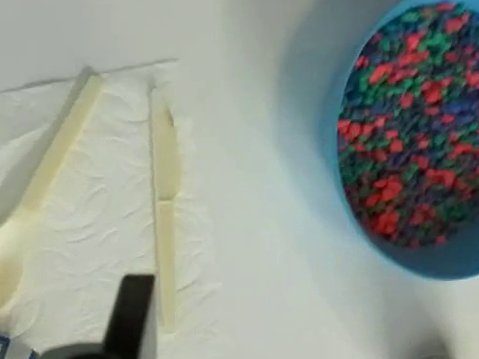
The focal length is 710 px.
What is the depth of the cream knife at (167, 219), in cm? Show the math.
Physical size: about 14.2 cm
Edge pixels: (163, 92), (171, 329)
Size in pixels = sqrt((171 - 163)^2 + (329 - 92)^2) = 237 px
Depth = focal length * physical size / size in pixels = 710 * 14.2 / 237 = 42.5 cm
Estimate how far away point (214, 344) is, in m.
0.445
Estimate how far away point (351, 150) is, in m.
0.421
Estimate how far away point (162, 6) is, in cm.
40.1
